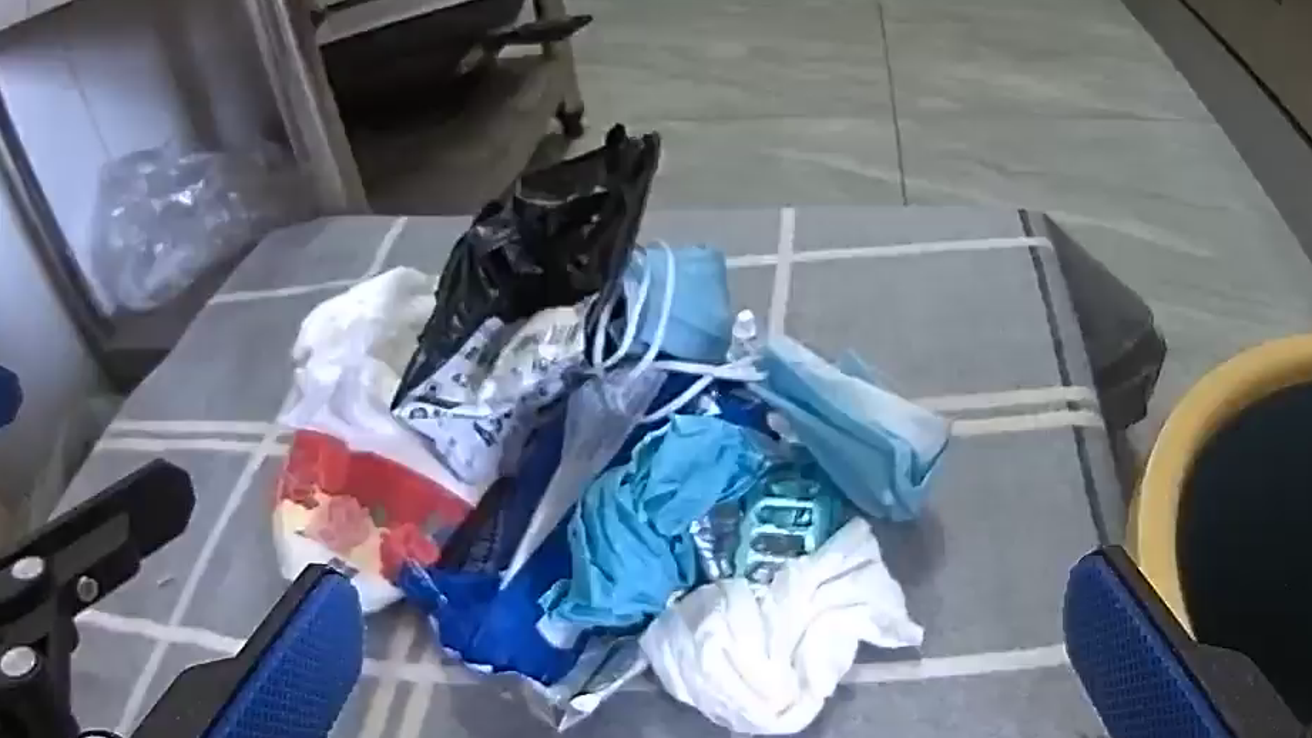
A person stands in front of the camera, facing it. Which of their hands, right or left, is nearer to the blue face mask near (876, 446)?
left
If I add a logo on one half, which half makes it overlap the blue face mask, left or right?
right
